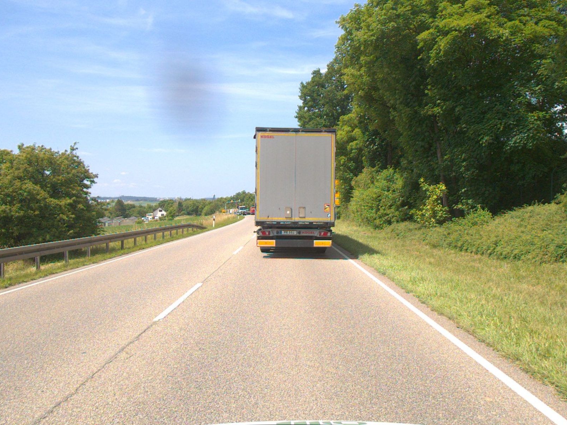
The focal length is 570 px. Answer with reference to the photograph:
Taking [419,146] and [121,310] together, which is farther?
[419,146]

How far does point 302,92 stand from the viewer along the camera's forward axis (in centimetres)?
7399

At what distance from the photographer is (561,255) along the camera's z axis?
15355 mm

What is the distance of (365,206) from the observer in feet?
128

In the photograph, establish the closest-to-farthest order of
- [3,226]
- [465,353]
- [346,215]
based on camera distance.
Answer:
[465,353] < [3,226] < [346,215]

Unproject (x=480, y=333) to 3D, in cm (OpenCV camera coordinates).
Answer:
(246, 144, 712)

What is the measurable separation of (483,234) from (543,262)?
4632 millimetres

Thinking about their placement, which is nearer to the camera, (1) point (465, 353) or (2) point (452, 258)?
(1) point (465, 353)

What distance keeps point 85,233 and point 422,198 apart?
1770 centimetres

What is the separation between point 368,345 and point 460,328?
1.79 metres

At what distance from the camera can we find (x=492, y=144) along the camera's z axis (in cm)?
2563

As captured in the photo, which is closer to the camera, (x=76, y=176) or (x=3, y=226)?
(x=3, y=226)

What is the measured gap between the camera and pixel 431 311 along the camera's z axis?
8888 mm

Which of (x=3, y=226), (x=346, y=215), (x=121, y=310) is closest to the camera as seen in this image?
(x=121, y=310)

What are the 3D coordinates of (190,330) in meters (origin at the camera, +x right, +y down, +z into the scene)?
(-1.19, 1.44, 7.35)

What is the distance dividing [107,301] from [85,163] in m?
14.1

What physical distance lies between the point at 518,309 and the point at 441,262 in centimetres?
985

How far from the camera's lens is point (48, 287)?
12350 millimetres

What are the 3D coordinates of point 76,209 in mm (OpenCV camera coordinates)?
(-7473, -98, 20787)

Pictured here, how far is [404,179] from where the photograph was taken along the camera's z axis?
1354 inches

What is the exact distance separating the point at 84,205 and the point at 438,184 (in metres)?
17.4

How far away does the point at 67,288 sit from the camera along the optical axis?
1200 centimetres

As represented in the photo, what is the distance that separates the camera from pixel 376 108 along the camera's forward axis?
39.8 m
